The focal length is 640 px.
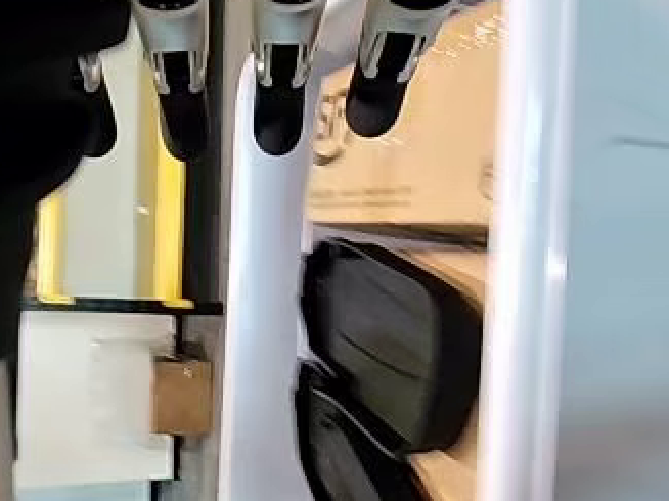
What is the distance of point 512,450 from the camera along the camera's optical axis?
0.309 m

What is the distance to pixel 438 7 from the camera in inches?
4.53

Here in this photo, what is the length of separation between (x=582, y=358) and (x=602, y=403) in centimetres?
3.4

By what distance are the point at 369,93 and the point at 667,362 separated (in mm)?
316

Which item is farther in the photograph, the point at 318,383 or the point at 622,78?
the point at 318,383

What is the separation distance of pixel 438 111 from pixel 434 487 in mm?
249

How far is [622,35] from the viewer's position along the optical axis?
1.134 ft

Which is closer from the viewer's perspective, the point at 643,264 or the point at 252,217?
the point at 643,264

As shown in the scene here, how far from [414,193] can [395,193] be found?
23 millimetres

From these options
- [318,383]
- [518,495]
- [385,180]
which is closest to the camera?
[518,495]

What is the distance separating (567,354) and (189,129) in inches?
9.77

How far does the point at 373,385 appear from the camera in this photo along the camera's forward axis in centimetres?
48.9

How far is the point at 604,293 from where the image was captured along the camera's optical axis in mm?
347

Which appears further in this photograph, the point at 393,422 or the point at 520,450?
the point at 393,422

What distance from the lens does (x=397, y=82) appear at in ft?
0.479

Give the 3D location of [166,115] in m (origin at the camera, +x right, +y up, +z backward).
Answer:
(-0.039, 0.031, -0.146)

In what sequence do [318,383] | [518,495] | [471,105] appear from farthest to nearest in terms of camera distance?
[318,383] > [471,105] > [518,495]

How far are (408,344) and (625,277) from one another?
141 mm

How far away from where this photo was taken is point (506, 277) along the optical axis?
0.303 metres

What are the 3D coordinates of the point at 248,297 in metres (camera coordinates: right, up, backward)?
(-0.083, -0.046, -0.613)

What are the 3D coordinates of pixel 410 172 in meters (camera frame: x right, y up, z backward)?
(0.049, 0.051, -0.432)

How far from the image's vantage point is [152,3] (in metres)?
0.101

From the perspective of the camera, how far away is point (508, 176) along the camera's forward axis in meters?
0.299
